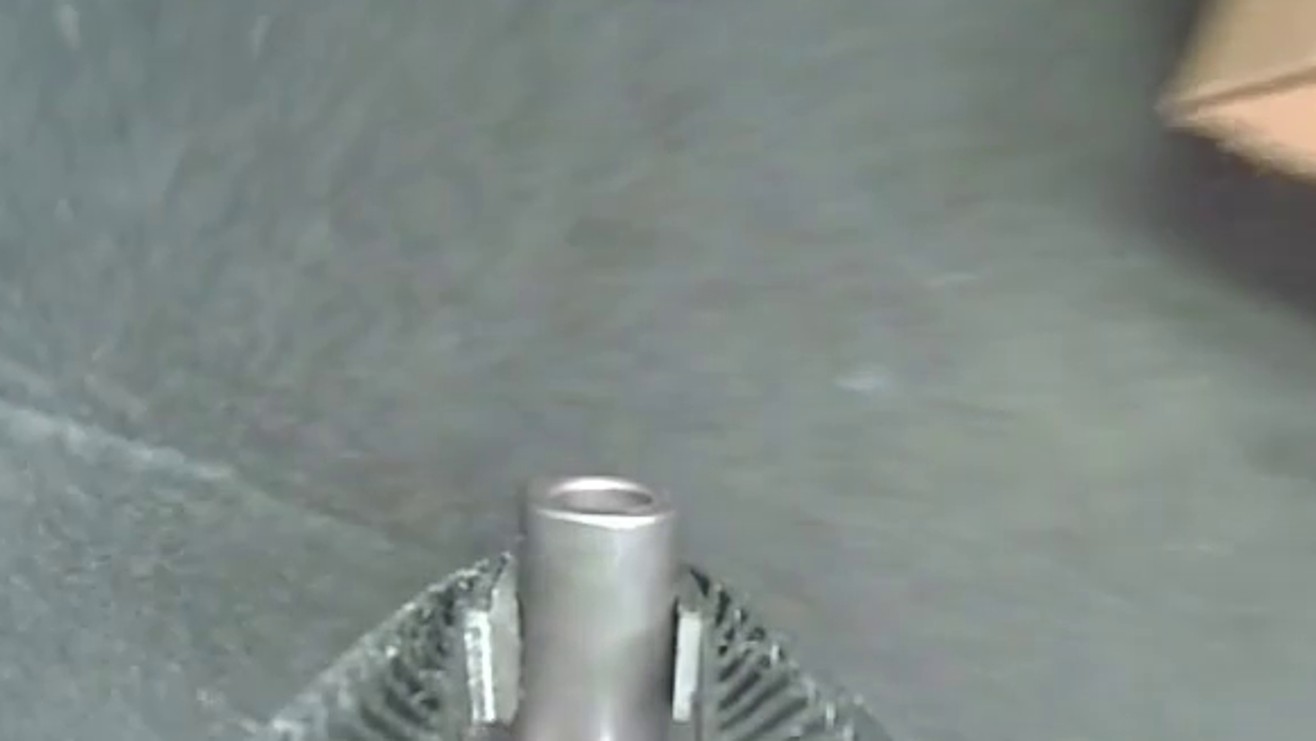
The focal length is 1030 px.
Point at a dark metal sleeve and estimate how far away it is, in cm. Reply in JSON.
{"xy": [599, 583], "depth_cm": 11.7}
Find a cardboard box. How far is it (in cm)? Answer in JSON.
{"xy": [1265, 48], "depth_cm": 13.2}
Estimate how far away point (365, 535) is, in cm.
16.8
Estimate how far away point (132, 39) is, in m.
0.154
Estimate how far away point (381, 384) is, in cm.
16.3
